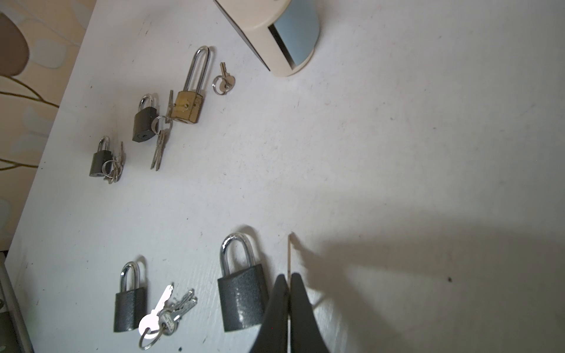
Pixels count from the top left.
alignment offset from the gripper axis to the dark padlock near (x=130, y=311) ... 0.130 m to the left, 0.083 m down
Tool tip up/down in camera frame to the key near (x=150, y=321) ... down
side shift to align with the black padlock near (x=103, y=156) ... 0.235 m to the left
left or right from the fingertips to the key near (x=150, y=321) ... left
